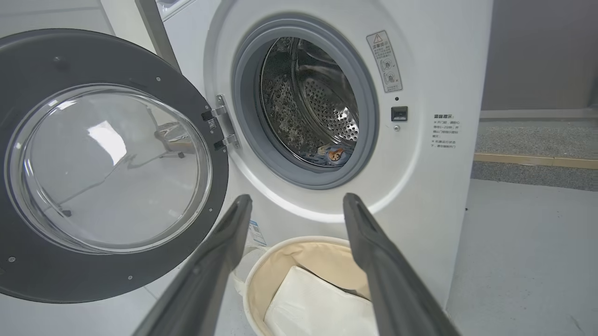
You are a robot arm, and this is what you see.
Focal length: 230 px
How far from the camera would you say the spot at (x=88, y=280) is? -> approximately 40.7 cm
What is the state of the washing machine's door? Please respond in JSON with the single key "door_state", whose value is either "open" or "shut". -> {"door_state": "open"}
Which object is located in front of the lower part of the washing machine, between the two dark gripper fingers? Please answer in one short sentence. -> A cream-coloured basket is in front of the lower part of the washing machine.
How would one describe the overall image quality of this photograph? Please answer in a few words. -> Slightly hazy, with low contrast
